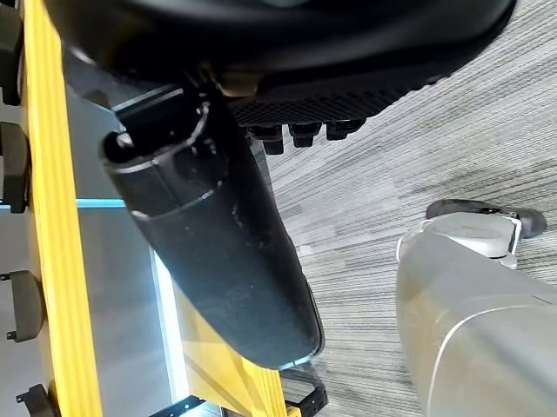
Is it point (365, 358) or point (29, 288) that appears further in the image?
point (365, 358)

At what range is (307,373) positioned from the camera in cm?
82.9

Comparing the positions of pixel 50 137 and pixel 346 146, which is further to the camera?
pixel 346 146

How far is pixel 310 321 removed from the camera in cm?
9.7

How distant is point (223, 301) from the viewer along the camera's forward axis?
7.8 cm

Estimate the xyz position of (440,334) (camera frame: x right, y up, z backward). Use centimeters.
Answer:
(9.3, -6.7, -14.9)

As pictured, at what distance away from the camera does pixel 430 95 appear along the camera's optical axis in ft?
1.904

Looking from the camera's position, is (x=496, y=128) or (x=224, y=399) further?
(x=224, y=399)

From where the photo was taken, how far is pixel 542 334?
10.2 cm

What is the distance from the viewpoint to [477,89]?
1.720ft

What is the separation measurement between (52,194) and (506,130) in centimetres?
85.8

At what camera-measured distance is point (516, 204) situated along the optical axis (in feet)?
1.595

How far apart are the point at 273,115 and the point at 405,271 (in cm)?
22.0

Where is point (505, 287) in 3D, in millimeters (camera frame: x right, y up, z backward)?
(128, -40, -146)

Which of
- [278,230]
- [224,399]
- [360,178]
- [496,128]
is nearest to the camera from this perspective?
[278,230]

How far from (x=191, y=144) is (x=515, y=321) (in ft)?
0.493

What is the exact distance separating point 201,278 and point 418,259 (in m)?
0.216

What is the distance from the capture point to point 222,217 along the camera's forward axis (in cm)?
6.4

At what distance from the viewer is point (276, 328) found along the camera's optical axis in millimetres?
88

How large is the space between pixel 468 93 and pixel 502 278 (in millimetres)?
539

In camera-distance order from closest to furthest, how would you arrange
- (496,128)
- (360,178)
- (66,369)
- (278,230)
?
(278,230) < (66,369) < (496,128) < (360,178)

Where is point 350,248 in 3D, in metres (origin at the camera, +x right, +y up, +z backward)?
(0.203, -0.089, -0.723)

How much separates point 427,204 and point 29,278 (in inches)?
32.90
